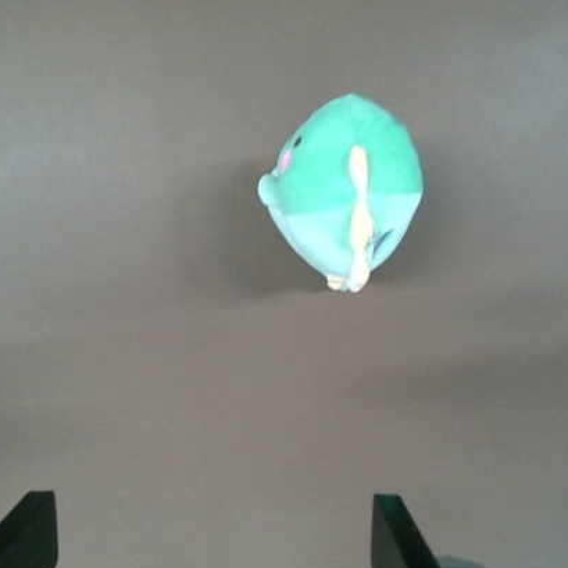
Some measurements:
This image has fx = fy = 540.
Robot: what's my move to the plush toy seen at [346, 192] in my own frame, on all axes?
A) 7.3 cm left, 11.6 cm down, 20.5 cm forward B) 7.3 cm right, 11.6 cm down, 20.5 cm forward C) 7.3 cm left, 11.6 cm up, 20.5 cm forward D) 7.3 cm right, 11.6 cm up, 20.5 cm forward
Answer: D
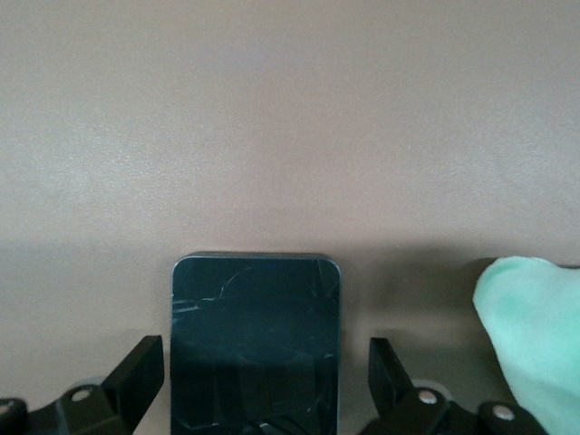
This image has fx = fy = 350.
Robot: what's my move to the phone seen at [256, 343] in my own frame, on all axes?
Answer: 0.5 cm left, 0.7 cm up, 1.1 cm back
